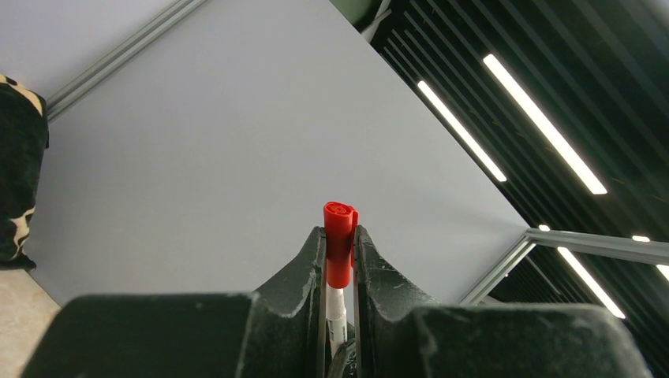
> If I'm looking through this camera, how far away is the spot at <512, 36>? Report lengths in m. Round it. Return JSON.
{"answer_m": 2.00}
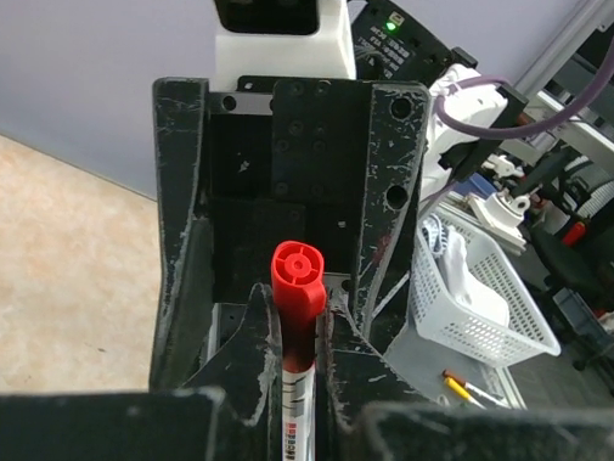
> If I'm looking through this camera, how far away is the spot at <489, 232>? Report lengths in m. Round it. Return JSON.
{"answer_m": 1.39}
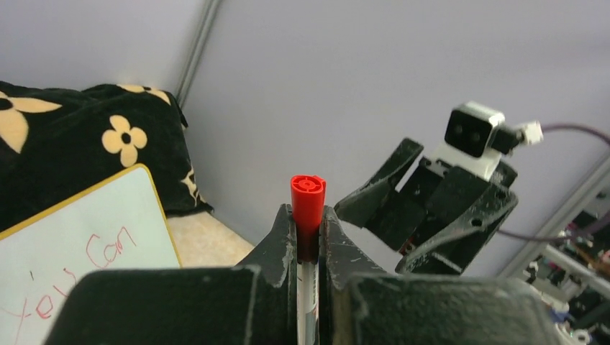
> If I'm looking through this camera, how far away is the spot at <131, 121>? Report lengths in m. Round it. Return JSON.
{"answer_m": 0.66}
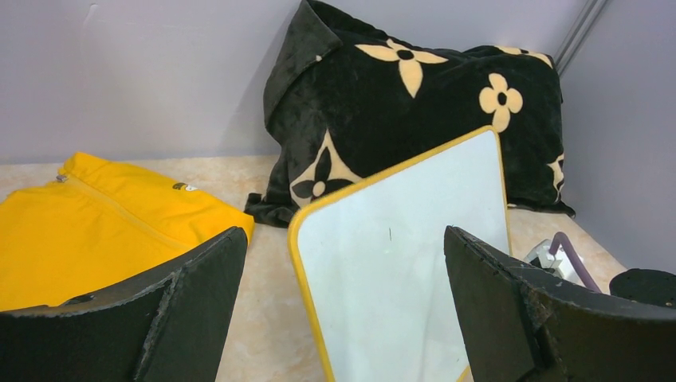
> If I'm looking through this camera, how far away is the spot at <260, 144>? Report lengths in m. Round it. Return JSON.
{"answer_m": 0.71}
